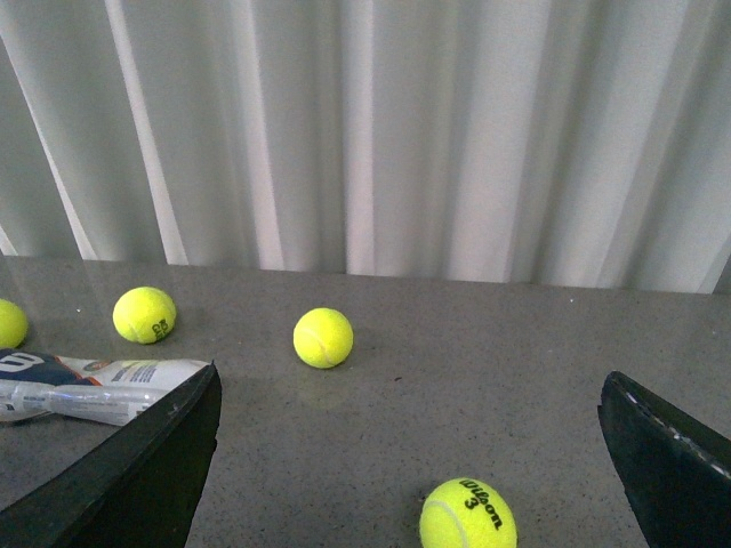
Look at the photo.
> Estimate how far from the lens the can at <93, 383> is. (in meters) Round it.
0.39
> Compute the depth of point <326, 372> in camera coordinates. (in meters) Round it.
0.52
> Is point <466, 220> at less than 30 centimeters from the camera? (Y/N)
N
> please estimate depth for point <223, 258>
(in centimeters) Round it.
75
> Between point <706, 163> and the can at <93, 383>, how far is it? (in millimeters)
766
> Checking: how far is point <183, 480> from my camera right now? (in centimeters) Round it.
8
